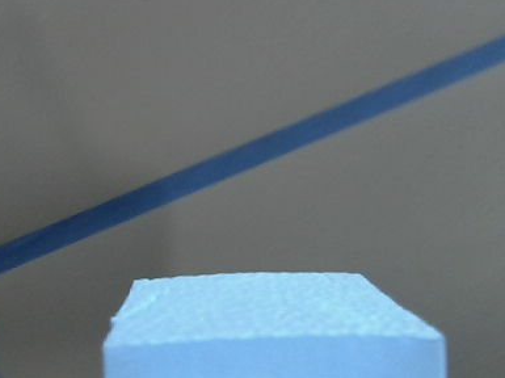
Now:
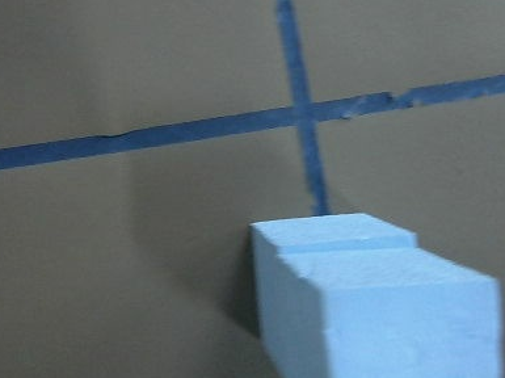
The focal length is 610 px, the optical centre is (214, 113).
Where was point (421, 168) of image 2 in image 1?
out of view
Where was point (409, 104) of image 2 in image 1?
out of view
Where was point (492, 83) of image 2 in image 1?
out of view
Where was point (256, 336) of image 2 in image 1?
out of view
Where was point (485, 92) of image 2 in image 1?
out of view
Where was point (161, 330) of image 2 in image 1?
out of view
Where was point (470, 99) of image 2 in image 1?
out of view
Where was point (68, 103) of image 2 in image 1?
out of view
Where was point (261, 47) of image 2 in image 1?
out of view
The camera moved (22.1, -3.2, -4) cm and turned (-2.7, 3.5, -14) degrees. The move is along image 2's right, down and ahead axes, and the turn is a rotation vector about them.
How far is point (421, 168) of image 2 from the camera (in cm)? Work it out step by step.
Same point in image 1: out of view, so can't triangulate
Depth ~ 32.2 cm
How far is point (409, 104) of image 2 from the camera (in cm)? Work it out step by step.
Same point in image 1: out of view, so can't triangulate
Depth ~ 32.1 cm
